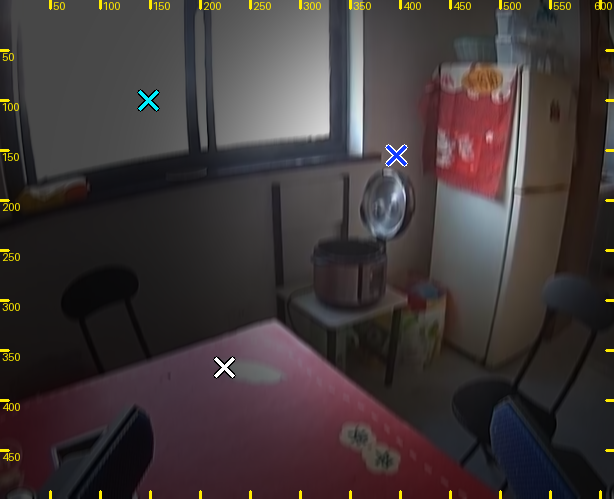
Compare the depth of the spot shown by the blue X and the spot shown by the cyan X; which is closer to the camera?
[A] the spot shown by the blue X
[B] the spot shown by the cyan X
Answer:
B
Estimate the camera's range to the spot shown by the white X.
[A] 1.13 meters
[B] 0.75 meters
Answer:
B
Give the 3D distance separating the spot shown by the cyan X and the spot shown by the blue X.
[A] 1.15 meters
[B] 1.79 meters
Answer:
A
